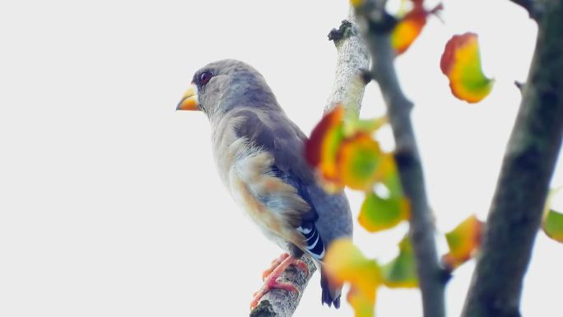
Is the point at (421,237) farther from the camera than the bird located at (267,170), or is it the other way around? Answer in a sentence.
The more distant is the bird located at (267,170).

Using depth, how far is the point at (255,118) from the bird located at (267,170)? Answer in a sentence.
My estimate is 56 millimeters.

As seen in the photo, which lies farther from the camera: the point at (411,154) or the point at (255,118)? Answer in a sentence.
That would be the point at (255,118).

Find out if the point at (490,269) is farther than 200 millimeters from the camera
Yes

How far off is the point at (421,237) from the point at (411,154)? Tell me briefly.
Best guess: 23 millimeters.

